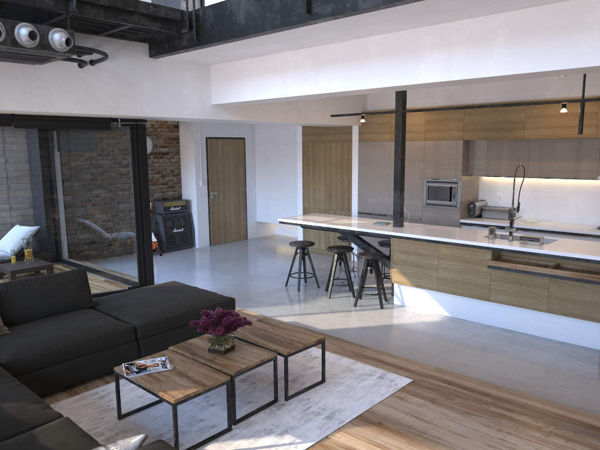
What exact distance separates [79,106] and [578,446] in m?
4.90

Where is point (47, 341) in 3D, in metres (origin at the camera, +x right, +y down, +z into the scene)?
(-1.78, 0.76, 3.66)

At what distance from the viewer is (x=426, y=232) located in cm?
609

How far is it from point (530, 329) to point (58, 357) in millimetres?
4375

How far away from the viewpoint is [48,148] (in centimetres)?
565

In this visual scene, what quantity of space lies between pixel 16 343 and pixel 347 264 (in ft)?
13.2

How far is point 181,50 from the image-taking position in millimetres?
5119

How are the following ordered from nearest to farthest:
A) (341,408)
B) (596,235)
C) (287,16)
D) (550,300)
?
(341,408)
(287,16)
(550,300)
(596,235)

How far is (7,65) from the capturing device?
4.52 metres

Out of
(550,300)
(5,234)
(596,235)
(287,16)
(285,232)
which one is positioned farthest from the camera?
(285,232)

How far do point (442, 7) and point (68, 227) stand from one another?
14.8ft

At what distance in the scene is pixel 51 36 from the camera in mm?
4069

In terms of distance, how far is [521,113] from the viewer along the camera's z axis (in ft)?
22.0

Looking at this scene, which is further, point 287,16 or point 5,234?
point 5,234

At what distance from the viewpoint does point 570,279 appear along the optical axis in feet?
15.8

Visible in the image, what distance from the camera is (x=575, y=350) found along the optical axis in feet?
16.0

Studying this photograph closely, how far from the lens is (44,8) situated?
407 cm

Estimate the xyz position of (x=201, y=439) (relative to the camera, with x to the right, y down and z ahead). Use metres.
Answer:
(-0.58, 1.22, 3.07)

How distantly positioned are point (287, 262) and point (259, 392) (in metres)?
5.16

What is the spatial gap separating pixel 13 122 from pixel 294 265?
468 centimetres

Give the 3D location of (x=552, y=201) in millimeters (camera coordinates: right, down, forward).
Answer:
(3470, -428, 7148)

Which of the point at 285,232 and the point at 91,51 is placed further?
the point at 285,232

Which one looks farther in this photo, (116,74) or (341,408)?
(116,74)
